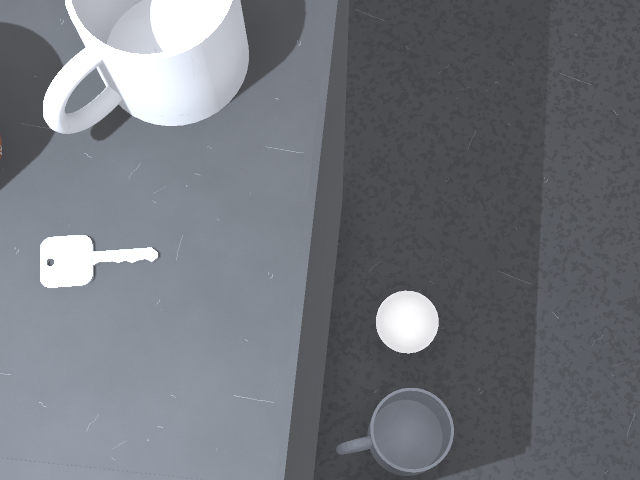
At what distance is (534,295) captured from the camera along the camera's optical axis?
3.660ft

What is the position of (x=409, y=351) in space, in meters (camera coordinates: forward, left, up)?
(1.059, -0.097, -0.120)

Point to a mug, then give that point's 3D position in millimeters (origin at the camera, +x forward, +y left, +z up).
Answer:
[157,78], at (452, 75, 74)

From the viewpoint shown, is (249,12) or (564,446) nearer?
(249,12)

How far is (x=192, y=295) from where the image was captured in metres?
0.481

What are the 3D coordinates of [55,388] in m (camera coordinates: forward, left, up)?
(0.469, 0.127, -0.071)

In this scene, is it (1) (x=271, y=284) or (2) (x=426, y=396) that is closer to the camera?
(1) (x=271, y=284)

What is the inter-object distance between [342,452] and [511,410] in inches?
7.96

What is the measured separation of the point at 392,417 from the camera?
1076mm

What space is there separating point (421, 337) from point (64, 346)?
0.618 meters

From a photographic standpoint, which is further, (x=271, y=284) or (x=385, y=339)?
(x=385, y=339)

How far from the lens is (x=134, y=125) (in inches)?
19.93

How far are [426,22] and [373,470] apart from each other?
1.786ft

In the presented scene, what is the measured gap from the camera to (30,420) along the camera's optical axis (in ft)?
1.527

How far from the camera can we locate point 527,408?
1081 millimetres

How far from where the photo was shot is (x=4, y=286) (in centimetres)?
48.3

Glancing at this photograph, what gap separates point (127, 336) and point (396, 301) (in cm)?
60.4

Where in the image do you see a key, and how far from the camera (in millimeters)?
(80,260), 484 millimeters

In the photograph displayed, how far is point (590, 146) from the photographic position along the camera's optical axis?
116.5 cm
